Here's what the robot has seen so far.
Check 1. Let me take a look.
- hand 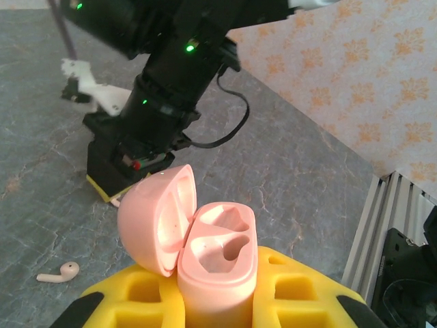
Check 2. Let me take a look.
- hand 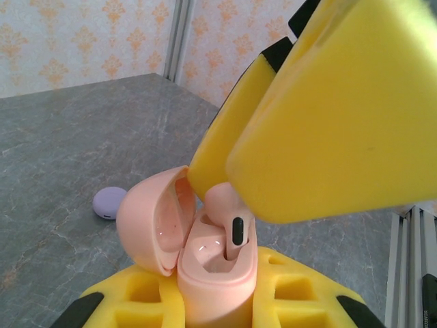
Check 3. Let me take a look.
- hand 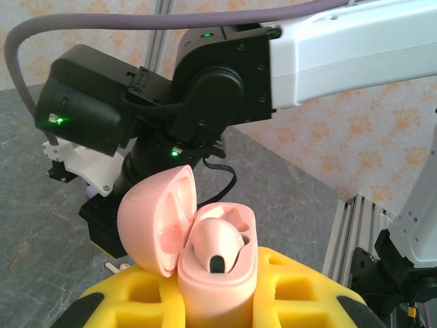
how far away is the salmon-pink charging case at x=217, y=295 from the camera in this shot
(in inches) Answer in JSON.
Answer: {"value_in": 2.5}
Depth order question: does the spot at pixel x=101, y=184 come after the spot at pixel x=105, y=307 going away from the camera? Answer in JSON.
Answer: {"value": true}
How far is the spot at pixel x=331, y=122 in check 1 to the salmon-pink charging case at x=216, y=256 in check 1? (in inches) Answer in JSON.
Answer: {"value_in": 26.6}
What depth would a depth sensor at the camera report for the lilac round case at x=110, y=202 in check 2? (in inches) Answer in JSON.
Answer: {"value_in": 13.7}
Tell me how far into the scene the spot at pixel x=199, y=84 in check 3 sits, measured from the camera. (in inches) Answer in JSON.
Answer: {"value_in": 6.2}
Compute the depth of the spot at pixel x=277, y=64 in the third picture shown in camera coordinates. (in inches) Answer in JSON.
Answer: {"value_in": 6.6}
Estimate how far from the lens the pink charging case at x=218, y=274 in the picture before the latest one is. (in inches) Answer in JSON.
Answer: {"value_in": 2.4}
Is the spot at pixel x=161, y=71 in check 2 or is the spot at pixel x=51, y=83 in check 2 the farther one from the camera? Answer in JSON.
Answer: {"value": "spot at pixel x=161, y=71 in check 2"}
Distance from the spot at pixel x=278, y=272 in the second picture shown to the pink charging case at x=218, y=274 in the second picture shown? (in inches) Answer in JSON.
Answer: {"value_in": 0.7}
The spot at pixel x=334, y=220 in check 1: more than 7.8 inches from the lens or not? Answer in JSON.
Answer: {"value": true}
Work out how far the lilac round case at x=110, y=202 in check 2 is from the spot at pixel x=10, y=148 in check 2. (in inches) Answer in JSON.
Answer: {"value_in": 7.6}
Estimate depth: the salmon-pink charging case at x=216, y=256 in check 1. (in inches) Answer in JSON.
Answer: {"value_in": 3.0}
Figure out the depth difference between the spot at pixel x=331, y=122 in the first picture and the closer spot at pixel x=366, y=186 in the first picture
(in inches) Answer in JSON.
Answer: {"value_in": 5.1}
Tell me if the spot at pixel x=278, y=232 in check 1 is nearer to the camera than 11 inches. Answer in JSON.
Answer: {"value": false}
